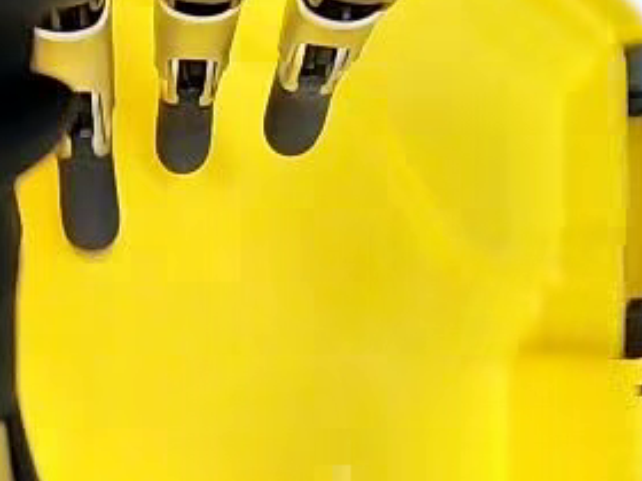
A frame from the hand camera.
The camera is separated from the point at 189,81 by 14.8 cm.
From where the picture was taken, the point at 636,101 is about 32.8 cm away.
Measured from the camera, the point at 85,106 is 13.1 cm away.
